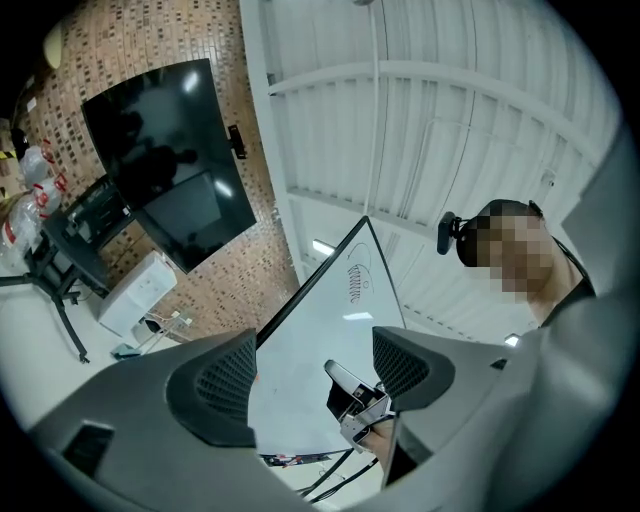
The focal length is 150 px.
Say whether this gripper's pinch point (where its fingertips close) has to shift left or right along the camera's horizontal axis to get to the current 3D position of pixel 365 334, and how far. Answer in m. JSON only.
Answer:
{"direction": "right", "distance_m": 0.181}

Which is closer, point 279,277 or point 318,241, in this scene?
point 318,241

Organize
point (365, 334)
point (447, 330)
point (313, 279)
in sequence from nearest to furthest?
point (313, 279) → point (365, 334) → point (447, 330)

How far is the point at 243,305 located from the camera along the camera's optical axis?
2.466 meters

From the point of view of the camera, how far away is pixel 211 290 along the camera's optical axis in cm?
183.1

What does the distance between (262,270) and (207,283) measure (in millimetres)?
957

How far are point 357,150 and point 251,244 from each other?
1.875m

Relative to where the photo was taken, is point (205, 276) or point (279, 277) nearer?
point (205, 276)

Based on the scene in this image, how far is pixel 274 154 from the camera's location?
178.9cm

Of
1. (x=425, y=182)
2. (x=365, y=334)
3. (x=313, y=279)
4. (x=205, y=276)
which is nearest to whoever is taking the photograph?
(x=313, y=279)

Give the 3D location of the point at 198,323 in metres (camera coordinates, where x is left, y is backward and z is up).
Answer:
(1.795, -1.798, -1.055)

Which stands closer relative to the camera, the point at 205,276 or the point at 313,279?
the point at 313,279

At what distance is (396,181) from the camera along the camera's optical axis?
4.632 feet

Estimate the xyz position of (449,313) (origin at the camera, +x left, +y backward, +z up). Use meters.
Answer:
(-2.212, -1.972, -1.015)

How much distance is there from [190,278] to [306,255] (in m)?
2.425

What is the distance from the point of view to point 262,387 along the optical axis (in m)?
0.273

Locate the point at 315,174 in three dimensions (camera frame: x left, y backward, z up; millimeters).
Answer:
(37, -1997, 1121)

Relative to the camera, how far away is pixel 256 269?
95.17 inches

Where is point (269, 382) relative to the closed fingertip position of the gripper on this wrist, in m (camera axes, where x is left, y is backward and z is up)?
(0.124, -0.176, -0.255)

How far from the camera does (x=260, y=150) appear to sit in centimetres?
160.4

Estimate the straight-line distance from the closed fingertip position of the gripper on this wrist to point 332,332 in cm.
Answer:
37.1

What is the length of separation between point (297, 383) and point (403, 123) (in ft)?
6.124

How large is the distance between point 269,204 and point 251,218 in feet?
3.433

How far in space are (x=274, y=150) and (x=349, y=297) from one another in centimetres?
210.7

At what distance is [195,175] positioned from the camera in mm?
664

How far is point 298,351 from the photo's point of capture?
0.345 metres

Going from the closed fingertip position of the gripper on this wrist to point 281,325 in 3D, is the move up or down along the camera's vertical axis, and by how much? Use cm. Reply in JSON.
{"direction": "down", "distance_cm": 11.2}
